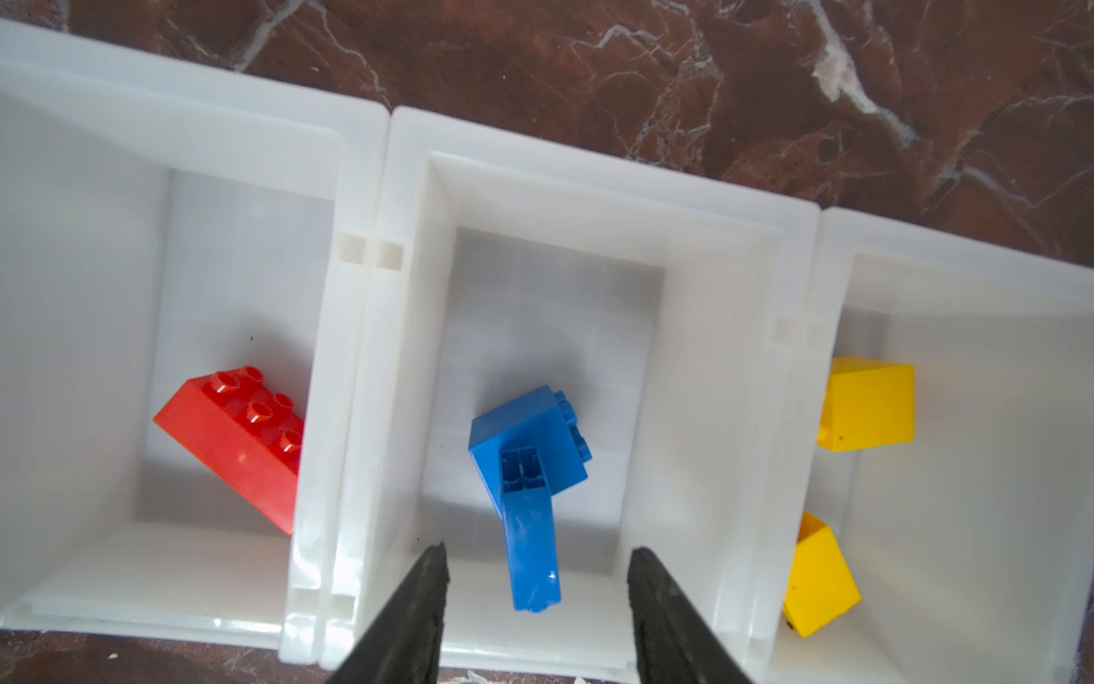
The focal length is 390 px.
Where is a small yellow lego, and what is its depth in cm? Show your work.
Position in the image: (868, 416)
Endpoints: (864, 448), (877, 361)
Size in pixels = √((877 − 864)² + (448 − 361)²) = 88 px
Physical size ≈ 3.6 cm
Distance from the camera = focal length × physical size ÷ size in pixels = 390 × 3.6 ÷ 88 = 16.0 cm
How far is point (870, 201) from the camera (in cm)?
19.5
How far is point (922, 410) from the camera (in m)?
0.175
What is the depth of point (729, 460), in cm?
11.7
